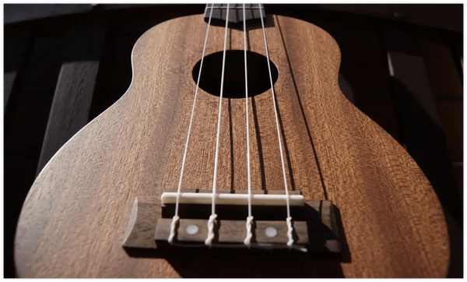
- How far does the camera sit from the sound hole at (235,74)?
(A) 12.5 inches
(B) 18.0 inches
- A
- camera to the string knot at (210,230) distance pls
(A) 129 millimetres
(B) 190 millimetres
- B
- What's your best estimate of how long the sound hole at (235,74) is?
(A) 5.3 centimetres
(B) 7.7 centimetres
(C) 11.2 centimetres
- A
